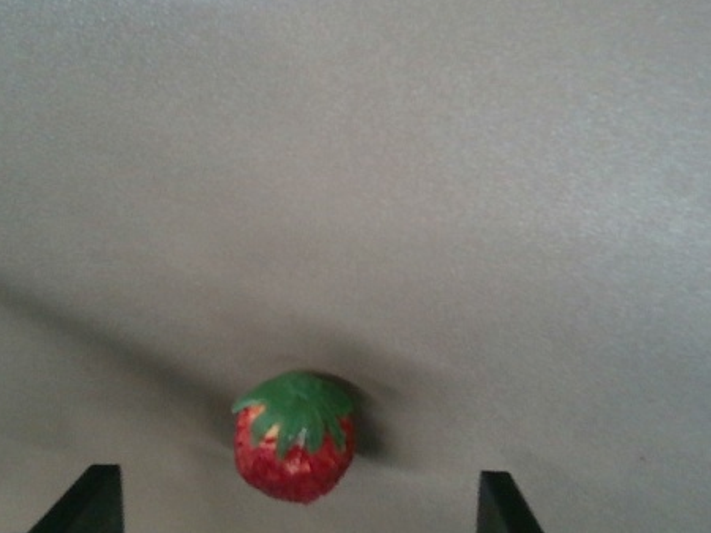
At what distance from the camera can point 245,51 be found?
0.147m

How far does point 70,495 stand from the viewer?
0.129m

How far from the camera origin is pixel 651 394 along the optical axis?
0.169m

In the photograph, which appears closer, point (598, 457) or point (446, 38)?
point (446, 38)

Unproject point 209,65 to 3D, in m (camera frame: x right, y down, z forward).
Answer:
(-0.035, -0.049, 0.148)

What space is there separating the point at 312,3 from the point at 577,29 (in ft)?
0.208

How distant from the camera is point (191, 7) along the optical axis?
144 mm

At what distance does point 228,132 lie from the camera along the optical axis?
151 mm

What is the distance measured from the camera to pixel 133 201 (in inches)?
6.08

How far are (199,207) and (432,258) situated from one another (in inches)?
2.40

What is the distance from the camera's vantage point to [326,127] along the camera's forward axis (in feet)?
0.497

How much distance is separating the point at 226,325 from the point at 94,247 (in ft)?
0.130

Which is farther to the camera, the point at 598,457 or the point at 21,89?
the point at 598,457

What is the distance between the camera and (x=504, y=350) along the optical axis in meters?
0.165

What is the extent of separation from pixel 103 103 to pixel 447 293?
0.099 metres

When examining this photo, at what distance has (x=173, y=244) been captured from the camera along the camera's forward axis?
0.515 feet

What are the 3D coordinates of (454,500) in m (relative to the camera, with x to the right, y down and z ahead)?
(0.028, 0.067, 0.175)

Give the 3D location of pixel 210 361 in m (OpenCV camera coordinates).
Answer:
(-0.039, 0.026, 0.164)

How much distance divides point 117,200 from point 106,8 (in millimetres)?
46

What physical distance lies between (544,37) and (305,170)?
0.066 m

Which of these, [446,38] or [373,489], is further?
[373,489]
